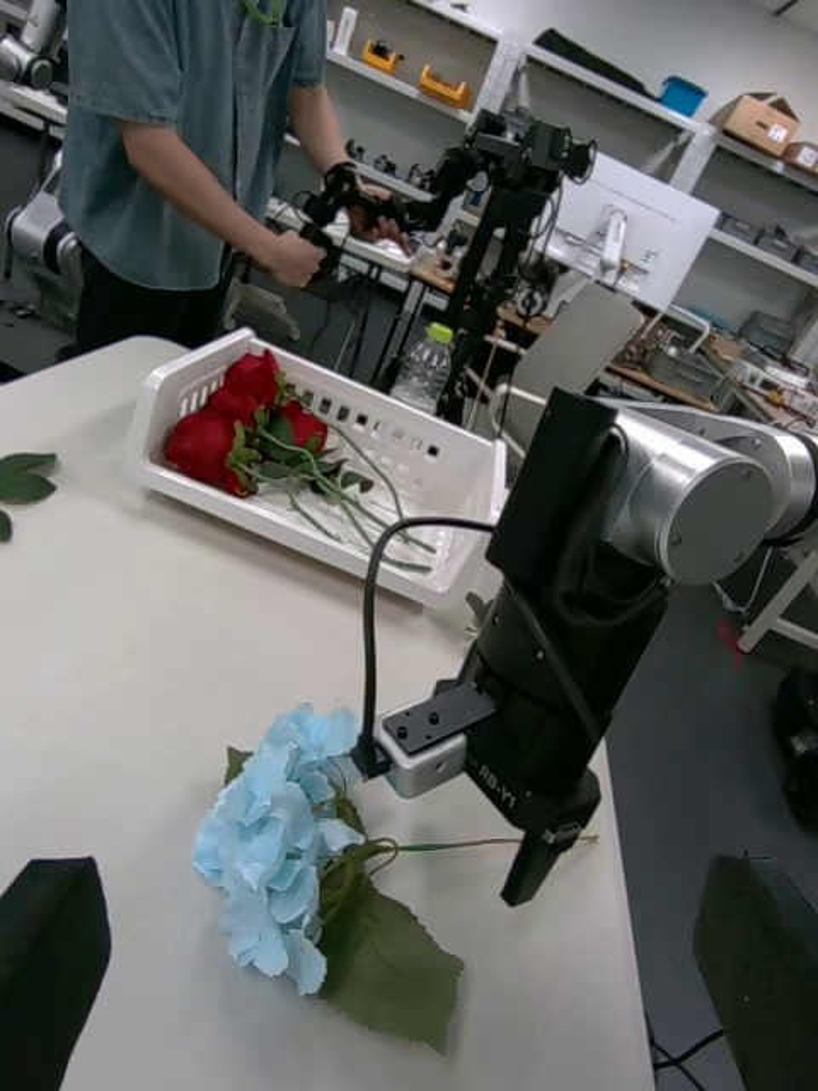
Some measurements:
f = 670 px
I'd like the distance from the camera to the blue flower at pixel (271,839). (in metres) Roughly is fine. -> 0.34 metres
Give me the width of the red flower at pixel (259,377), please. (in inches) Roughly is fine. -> 2 inches
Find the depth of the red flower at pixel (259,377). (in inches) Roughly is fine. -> 31 inches
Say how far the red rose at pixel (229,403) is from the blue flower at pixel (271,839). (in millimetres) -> 506 millimetres
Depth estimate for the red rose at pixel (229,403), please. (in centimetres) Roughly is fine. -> 72 centimetres
